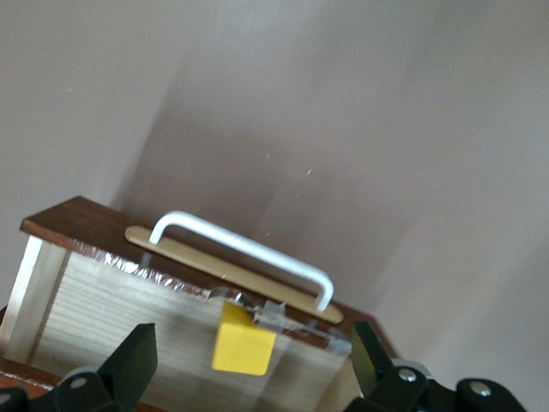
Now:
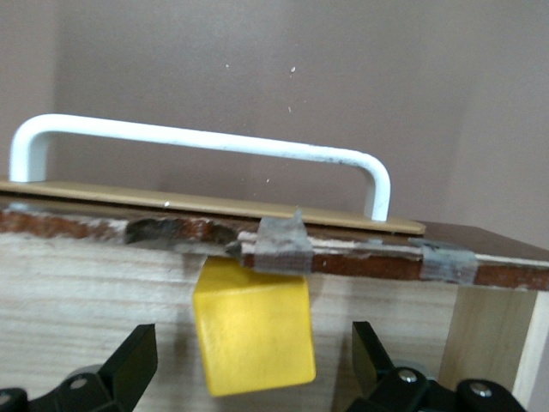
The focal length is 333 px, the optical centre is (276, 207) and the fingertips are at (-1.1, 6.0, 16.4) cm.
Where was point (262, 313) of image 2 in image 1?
[251, 340]
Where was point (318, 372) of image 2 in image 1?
[266, 371]
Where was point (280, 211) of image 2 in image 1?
[275, 294]
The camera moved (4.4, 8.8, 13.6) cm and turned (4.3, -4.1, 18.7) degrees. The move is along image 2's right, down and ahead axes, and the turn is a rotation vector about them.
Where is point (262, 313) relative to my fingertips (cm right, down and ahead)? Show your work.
Same point in image 1: (251, 340)
Lens distortion: small
Corrected for the turn = (251, 340) rotated by (-4.3, 4.1, -18.7) degrees = (324, 367)
Parallax in x = 324 - 262 = 62 px
Pixels from centre = 324 - 276 = 48 px
Depth = (focal length * move right - pixels from centre * move ahead) / parallax = (333 * 4.4 - 48 * 13.6) / 62 = (1465.2 - 652.8) / 62 = 812.4 / 62 = 13.1 cm
Right of the camera = (x - centre x) * depth / focal length = (262 - 276) * 13.1 / 333 = -0.6 cm
Down from the camera = (y - centre y) * depth / focal length = (313 - 207) * 13.1 / 333 = 4.2 cm
From the fingertips = (right, down, depth) - fingertips = (-0.6, 4.2, 13.1) - (-1.1, 6.0, 16.4) = (0.5, -1.8, -3.3) cm
Would the fingertips close on that exact spot? no
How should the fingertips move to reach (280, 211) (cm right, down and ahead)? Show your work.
Same point in image 1: (275, 294)
Lens distortion: small
Corrected for the turn = (275, 294) rotated by (-4.3, 4.1, -18.7) degrees = (332, 313)
Parallax in y = 313 - 211 = 102 px
Pixels from centre = 313 - 207 = 106 px
Depth = (focal length * move down - pixels from centre * move ahead) / parallax = (333 * 8.8 - 106 * 13.6) / 102 = (2930.4 - 1441.6) / 102 = 1488.8 / 102 = 14.6 cm
Right of the camera = (x - centre x) * depth / focal length = (280 - 276) * 14.6 / 333 = 0.2 cm
Down from the camera = (y - centre y) * depth / focal length = (211 - 207) * 14.6 / 333 = 0.2 cm
From the fingertips = (right, down, depth) - fingertips = (0.2, 0.2, 14.6) - (-1.1, 6.0, 16.4) = (1.3, -5.8, -1.8) cm
Would the fingertips close on that exact spot? no
